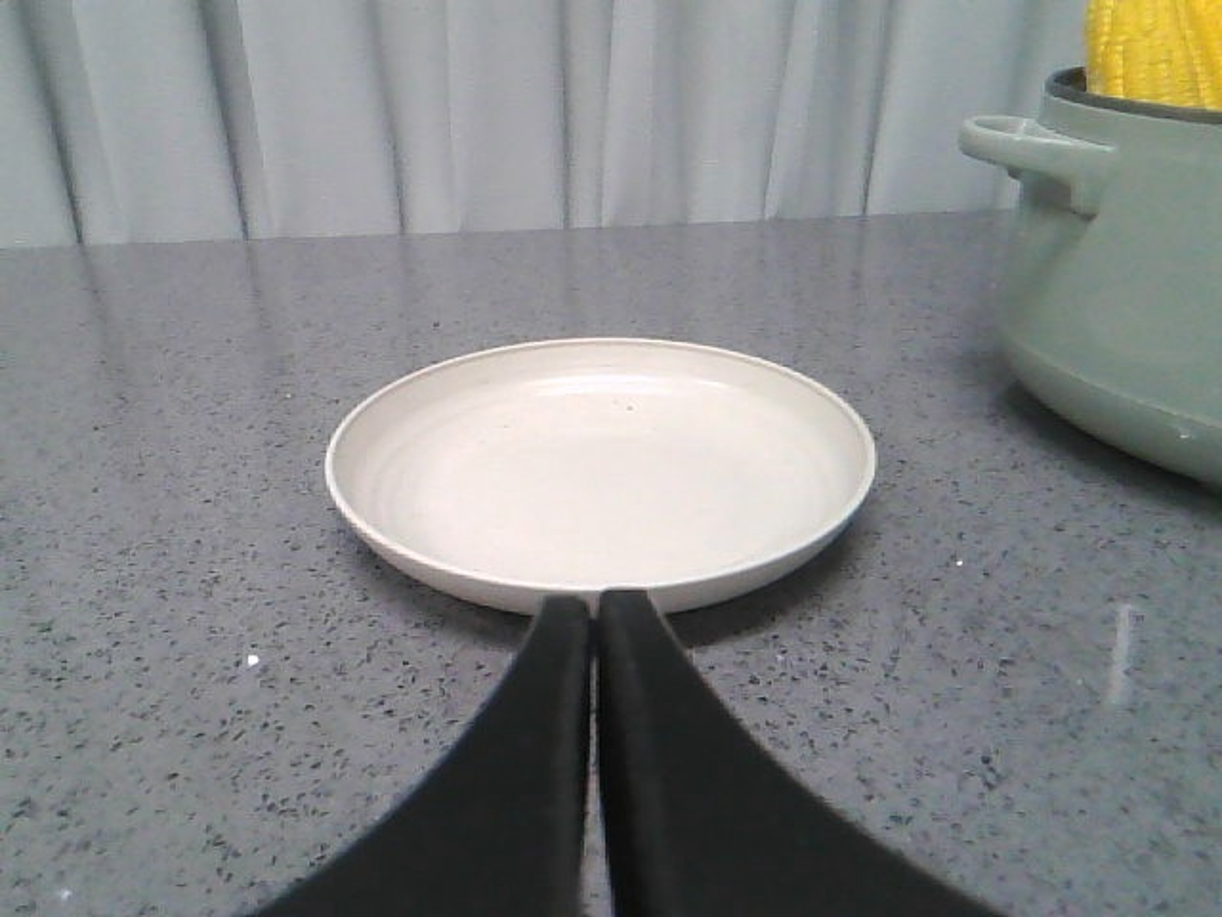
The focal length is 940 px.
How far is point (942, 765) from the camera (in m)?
0.237
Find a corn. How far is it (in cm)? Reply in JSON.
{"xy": [1152, 48], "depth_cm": 37.1}
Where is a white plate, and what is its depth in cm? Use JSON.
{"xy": [684, 472], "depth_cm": 36.3}
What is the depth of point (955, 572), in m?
0.311
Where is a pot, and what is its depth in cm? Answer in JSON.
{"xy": [1114, 262], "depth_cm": 33.6}
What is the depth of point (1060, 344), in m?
0.363
